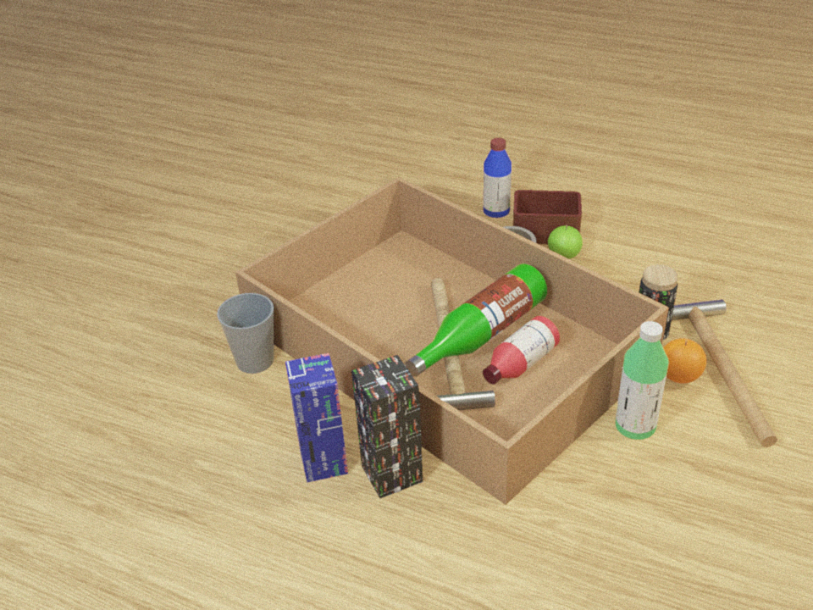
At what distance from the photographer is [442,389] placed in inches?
60.75

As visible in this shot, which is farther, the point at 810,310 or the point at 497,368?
the point at 810,310

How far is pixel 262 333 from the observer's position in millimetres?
1537

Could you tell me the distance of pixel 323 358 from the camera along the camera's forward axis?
1337 mm

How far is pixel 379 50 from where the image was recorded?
255.7 centimetres

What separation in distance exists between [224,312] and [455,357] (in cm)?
38.9

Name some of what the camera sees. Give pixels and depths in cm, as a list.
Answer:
- hammer [454, 363]: 155.2 cm

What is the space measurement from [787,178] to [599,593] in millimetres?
1130

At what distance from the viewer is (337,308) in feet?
5.620

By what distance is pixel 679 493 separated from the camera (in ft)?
4.475

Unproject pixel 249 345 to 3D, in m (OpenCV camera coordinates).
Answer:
(-0.256, 0.066, 1.541)

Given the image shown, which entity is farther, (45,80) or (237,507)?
(45,80)

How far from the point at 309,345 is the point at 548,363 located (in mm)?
399

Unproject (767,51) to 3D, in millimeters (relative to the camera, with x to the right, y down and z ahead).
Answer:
(940, -660, 2458)

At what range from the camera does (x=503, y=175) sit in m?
1.859

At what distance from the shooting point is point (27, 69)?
255.5 cm

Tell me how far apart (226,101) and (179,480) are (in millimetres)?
1225
